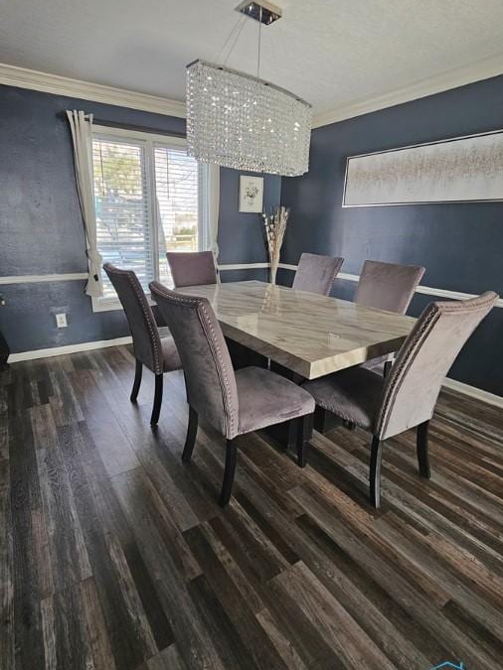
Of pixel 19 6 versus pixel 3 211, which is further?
pixel 3 211

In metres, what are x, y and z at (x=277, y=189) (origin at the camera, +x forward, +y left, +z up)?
(4.33, -0.33, 1.89)

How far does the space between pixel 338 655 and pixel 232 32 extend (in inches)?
119

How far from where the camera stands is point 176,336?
1563 mm

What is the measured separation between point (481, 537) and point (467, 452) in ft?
2.20

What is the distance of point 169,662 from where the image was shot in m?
1.06

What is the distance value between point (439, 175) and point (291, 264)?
1943 millimetres

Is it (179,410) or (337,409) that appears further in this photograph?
(179,410)

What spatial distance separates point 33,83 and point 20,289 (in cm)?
170

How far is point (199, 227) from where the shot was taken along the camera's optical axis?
12.5ft

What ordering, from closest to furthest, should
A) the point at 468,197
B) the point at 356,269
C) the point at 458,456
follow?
the point at 458,456 → the point at 468,197 → the point at 356,269

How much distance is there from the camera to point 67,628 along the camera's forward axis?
1.12 metres

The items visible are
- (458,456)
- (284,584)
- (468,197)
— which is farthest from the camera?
(468,197)

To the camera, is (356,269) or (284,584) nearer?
(284,584)

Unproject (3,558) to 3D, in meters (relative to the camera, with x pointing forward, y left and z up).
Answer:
(1.32, 0.97, -0.87)

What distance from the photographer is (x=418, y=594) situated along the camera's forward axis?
131cm

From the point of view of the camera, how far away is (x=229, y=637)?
3.71ft

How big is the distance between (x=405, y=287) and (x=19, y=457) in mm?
2657

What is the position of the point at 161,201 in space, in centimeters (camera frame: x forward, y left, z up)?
(348, 95, 141)

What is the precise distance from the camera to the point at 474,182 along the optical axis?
8.48 feet

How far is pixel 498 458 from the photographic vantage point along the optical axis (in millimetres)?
2086

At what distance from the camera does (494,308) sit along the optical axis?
2.64 meters

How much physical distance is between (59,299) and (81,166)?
1.23 meters
